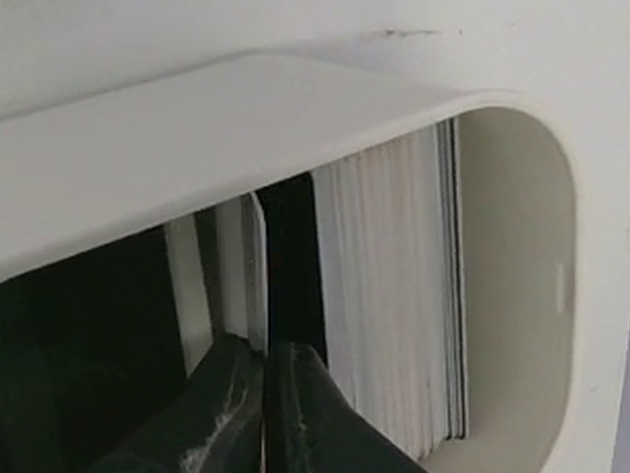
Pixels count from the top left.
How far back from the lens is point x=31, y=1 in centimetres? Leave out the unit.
16.0
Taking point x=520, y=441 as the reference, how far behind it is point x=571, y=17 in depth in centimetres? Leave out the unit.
6.0
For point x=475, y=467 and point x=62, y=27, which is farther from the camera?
point x=475, y=467
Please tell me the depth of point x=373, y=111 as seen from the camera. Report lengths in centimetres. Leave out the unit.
14.9
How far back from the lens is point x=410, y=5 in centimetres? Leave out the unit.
21.6
